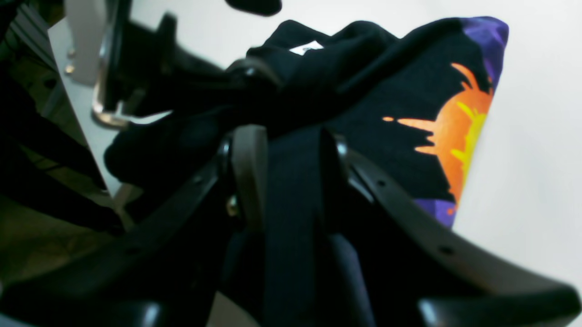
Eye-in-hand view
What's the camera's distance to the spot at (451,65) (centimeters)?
14.8
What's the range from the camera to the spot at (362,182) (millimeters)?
81
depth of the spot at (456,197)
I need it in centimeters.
12.3
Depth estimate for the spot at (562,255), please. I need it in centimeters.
14.6
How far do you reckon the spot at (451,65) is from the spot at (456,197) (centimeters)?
8.1
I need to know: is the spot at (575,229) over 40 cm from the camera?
No.
